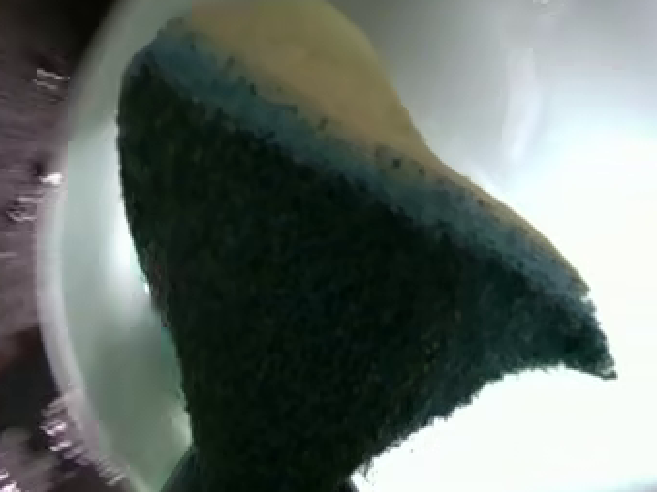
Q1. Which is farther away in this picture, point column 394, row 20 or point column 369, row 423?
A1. Point column 394, row 20

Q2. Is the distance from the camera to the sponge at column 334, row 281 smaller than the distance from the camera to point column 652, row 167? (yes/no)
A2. Yes

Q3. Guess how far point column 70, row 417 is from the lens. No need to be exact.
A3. 0.15 meters

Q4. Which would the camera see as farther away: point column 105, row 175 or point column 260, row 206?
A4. Point column 105, row 175

